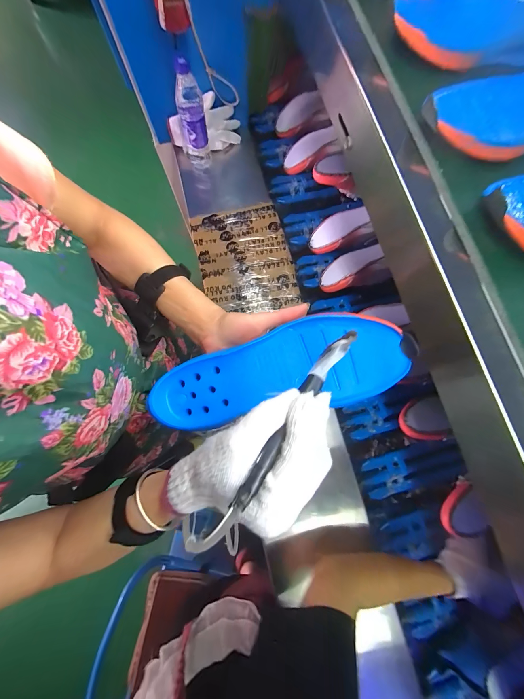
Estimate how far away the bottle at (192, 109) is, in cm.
64.9
